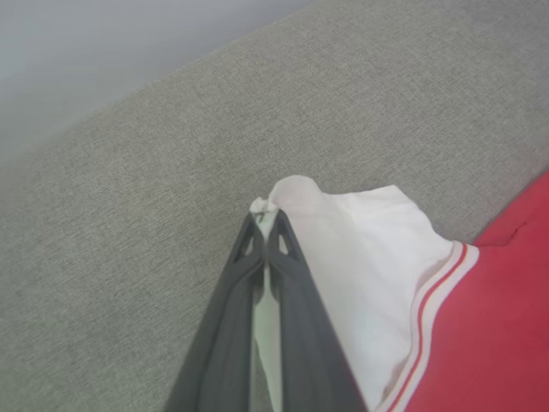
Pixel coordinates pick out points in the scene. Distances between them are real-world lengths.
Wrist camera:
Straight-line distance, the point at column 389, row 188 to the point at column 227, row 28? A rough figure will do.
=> 0.34 meters
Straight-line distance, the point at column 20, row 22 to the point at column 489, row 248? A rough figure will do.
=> 0.43 meters
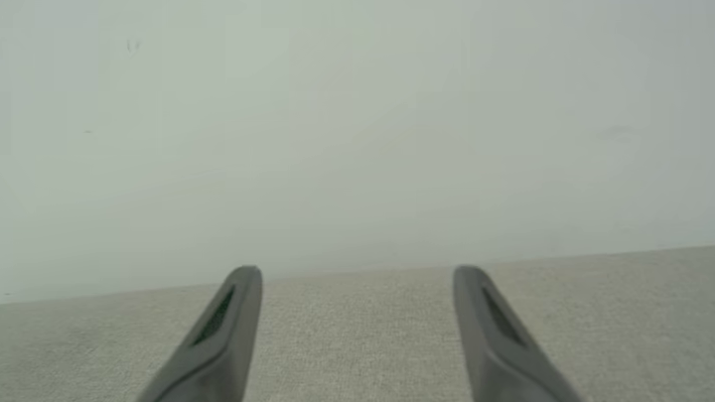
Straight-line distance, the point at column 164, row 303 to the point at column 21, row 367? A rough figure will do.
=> 0.13 meters
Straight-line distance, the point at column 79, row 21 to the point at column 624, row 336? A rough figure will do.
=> 0.66 meters
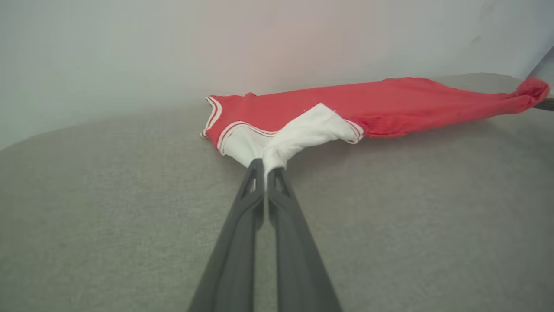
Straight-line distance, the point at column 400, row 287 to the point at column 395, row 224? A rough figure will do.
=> 0.05 meters
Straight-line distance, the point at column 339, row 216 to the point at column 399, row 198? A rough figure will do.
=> 0.07 meters
